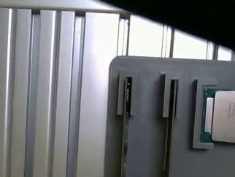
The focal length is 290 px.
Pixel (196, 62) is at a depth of 10.0 inches.
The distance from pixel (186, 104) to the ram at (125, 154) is 2.7 inches.
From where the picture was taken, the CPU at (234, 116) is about 9.3 inches away.
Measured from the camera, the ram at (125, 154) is 9.8 inches away.
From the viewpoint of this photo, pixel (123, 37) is 10.4 inches away.
